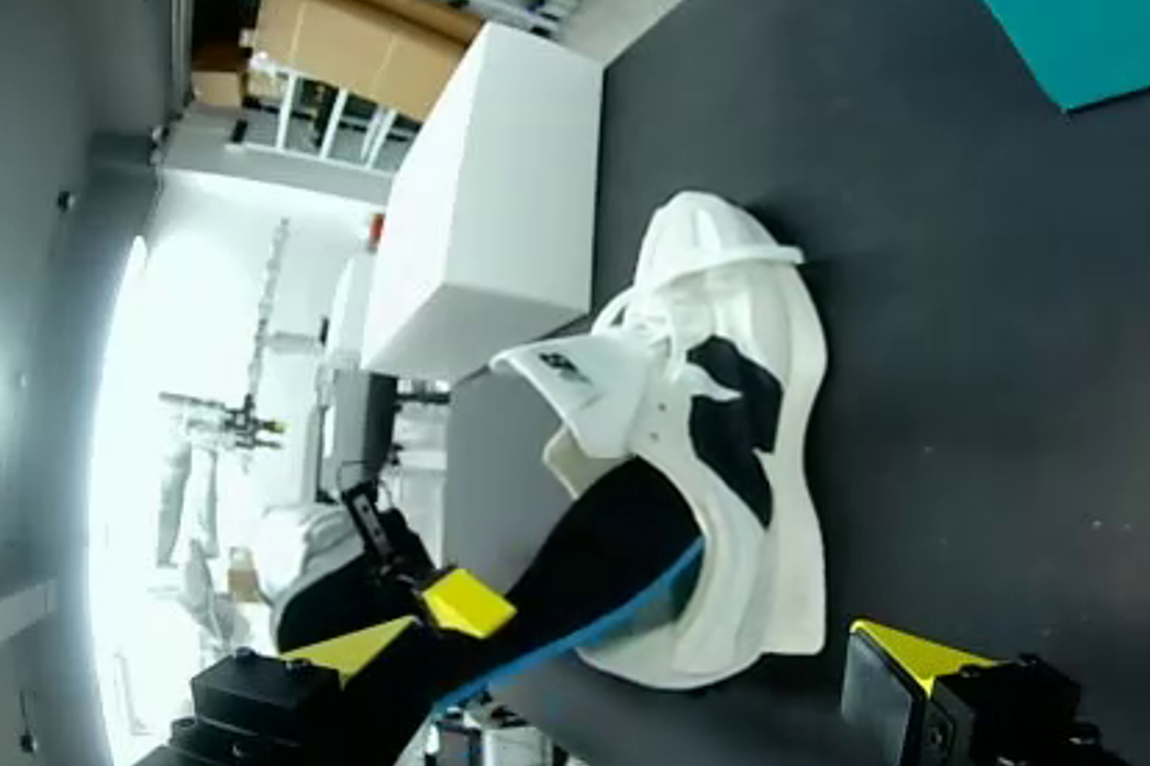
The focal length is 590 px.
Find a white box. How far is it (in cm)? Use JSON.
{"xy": [484, 256], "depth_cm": 45.9}
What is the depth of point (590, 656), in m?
0.263
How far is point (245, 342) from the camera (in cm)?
373.1
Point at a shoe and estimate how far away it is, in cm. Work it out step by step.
Location: (695, 378)
Opposite edges: (636, 274), (752, 662)
Size in the image = sqrt((752 - 636)^2 + (662 - 274)^2) = 405 px
True size ≈ 21.2 cm
Distance from the camera = focal length * true size / size in the image = 590 * 21.2 / 405 = 30.9 cm
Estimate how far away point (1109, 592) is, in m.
0.172
